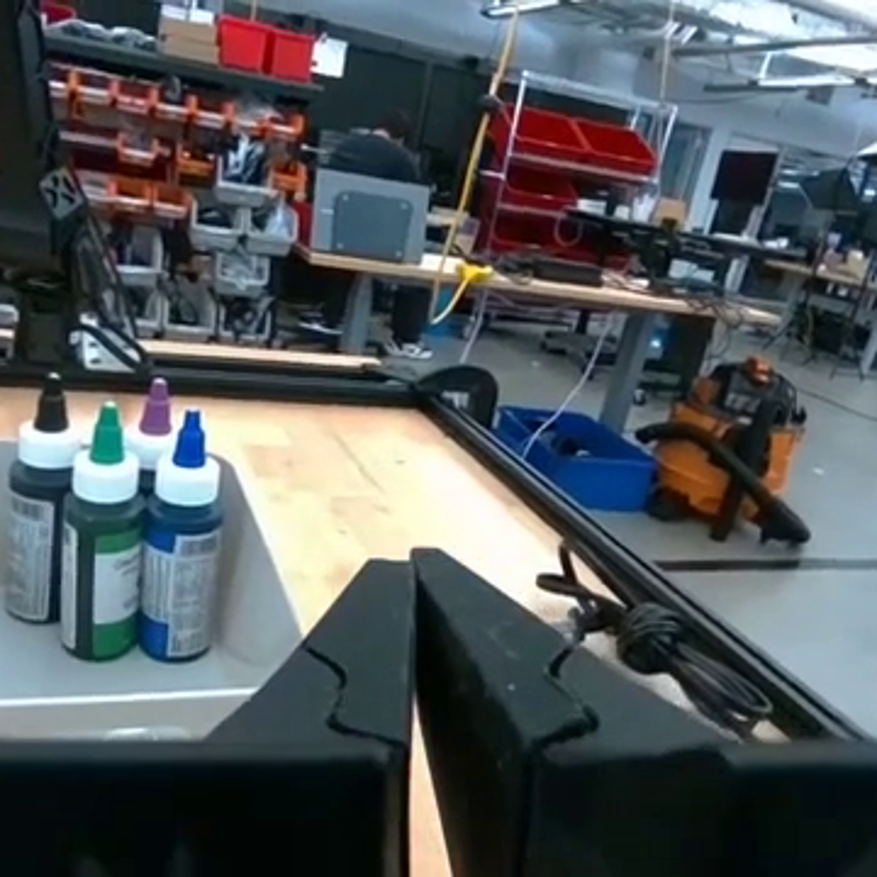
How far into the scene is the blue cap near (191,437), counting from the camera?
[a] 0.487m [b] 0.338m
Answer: b
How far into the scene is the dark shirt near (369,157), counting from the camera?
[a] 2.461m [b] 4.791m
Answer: a
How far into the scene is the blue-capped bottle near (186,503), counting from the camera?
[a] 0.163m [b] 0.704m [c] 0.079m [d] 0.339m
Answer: d
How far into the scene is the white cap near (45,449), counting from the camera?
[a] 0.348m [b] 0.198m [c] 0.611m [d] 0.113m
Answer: a
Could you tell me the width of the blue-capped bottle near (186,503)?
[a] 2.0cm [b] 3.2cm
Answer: b
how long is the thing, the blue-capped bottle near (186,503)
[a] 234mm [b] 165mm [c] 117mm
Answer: c
